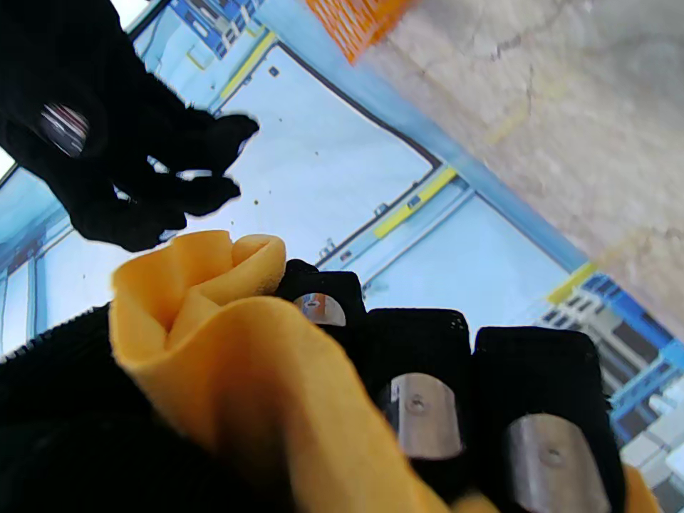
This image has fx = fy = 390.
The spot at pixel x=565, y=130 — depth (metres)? 0.310
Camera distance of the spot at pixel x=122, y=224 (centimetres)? 18.3
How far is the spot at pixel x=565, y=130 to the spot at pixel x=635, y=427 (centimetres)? 28.8
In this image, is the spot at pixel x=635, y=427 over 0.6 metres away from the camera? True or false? false
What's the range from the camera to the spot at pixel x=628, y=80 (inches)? 8.8
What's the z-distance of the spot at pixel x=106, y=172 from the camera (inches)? 7.6
